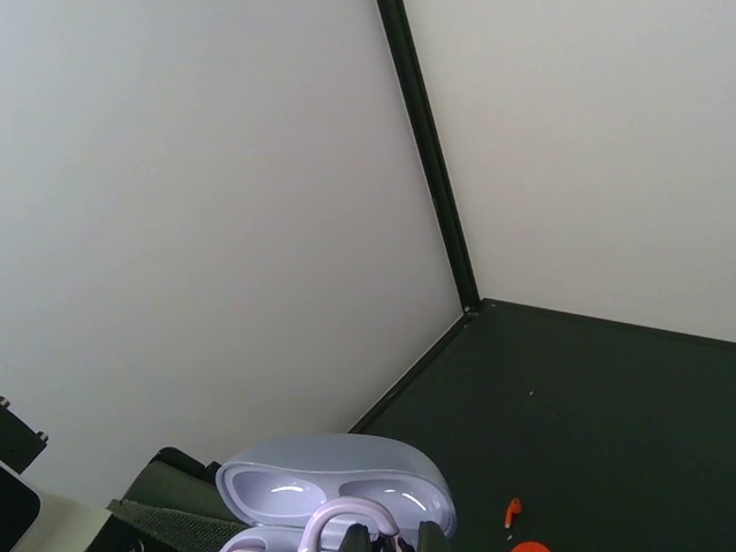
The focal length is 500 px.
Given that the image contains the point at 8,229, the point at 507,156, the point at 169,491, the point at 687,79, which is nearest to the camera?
the point at 169,491

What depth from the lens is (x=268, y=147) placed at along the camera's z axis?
26.90 inches

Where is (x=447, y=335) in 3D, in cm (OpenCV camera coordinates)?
(15.2, 11.2, 94.0)

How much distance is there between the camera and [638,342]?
2.428 ft

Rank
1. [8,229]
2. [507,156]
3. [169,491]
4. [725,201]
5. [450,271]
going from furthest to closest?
[450,271] > [507,156] > [725,201] > [8,229] > [169,491]

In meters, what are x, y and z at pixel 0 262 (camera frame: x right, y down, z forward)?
(-0.361, -0.013, 0.496)

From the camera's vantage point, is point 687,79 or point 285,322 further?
point 285,322

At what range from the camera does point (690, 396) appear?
2.049 feet

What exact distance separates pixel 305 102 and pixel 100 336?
40.8cm

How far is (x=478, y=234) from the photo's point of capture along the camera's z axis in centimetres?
92.8

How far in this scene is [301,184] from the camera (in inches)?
28.66

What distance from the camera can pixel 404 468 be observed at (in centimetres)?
11.9

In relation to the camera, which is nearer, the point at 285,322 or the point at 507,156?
the point at 285,322

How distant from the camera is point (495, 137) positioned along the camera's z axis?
31.20 inches

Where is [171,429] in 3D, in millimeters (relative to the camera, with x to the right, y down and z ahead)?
(-248, 195, 637)

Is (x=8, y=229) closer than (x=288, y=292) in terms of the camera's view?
Yes

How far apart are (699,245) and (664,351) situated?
16.0cm

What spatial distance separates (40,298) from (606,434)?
0.673 m

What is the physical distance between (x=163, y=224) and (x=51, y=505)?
48.0 centimetres

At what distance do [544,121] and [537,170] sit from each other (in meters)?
0.080

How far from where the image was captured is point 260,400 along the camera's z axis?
0.722m

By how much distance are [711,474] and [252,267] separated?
0.603 meters

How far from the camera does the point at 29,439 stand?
16.6cm
